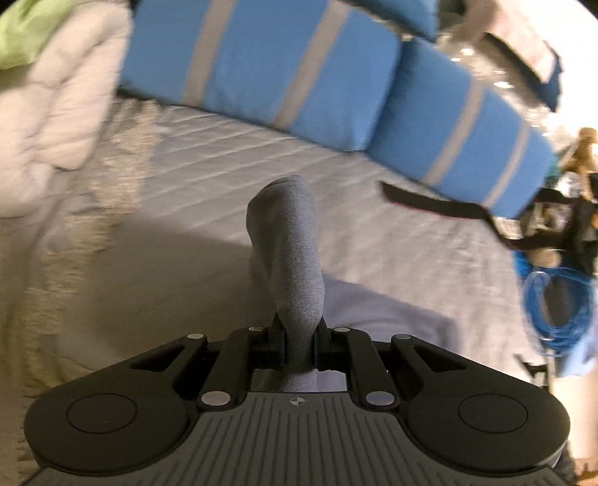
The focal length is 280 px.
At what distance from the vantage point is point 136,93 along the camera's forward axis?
17.55 inches

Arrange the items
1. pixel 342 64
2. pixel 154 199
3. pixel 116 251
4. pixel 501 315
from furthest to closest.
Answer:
1. pixel 501 315
2. pixel 342 64
3. pixel 154 199
4. pixel 116 251

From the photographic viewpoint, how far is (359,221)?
0.514 m

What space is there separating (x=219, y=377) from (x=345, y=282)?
14.88 inches

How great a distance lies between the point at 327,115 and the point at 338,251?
0.299m

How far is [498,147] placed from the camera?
552 mm

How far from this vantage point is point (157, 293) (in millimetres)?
333

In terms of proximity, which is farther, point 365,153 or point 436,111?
point 365,153

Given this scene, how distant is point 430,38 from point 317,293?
27.93 inches

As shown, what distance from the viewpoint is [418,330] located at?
42.4 cm

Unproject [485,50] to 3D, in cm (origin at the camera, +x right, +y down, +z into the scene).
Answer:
(50.1, -53.3, 45.7)

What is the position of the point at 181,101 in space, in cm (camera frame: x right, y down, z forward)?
(-24.8, -32.1, 49.4)

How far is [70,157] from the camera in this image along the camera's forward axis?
342 millimetres

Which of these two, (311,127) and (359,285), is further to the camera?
(311,127)

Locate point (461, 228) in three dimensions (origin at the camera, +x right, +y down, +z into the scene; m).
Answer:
(0.428, -0.059, 0.631)

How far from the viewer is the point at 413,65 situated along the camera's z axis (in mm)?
471

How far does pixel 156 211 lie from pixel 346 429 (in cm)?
42.2

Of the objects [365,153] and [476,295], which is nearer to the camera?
[476,295]

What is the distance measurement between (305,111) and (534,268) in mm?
823

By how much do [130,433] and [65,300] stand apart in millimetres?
368

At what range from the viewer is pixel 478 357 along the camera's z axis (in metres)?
0.460

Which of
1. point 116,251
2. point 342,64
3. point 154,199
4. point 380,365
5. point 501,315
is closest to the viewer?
point 380,365

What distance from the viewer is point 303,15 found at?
0.390 m
